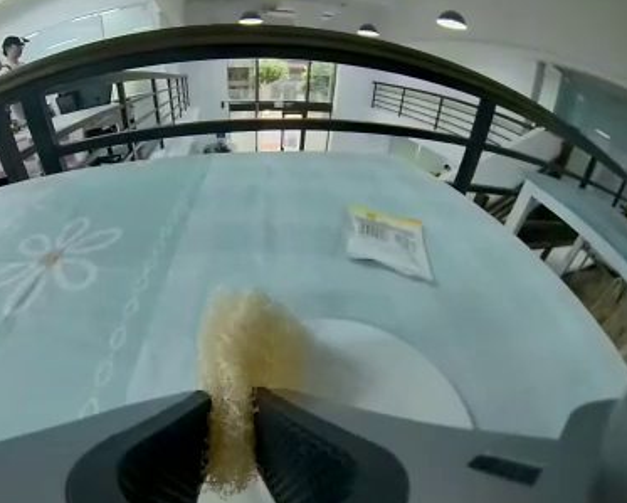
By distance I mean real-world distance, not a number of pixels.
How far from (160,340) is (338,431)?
0.422 ft

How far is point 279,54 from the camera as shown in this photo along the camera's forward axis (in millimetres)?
517

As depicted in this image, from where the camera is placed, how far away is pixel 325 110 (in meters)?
5.537

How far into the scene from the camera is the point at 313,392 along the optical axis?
14.0 centimetres

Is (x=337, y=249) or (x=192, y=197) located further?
(x=192, y=197)

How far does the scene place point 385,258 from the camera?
0.827 ft

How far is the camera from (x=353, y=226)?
0.289m

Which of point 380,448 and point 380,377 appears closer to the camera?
point 380,448

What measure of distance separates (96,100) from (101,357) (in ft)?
11.012

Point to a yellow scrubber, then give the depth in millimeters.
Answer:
(242, 349), 111 millimeters

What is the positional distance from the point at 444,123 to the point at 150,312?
5819mm

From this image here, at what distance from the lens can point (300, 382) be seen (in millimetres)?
140

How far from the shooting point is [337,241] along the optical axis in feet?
0.879

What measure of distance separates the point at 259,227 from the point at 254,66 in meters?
5.794

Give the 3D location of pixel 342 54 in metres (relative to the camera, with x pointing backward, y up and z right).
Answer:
(-0.559, 0.473, 0.097)

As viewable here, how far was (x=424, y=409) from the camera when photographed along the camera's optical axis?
5.43 inches

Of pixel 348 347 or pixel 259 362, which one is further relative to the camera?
pixel 348 347

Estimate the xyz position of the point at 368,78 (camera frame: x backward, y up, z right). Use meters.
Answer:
(-5.062, 3.621, 1.350)
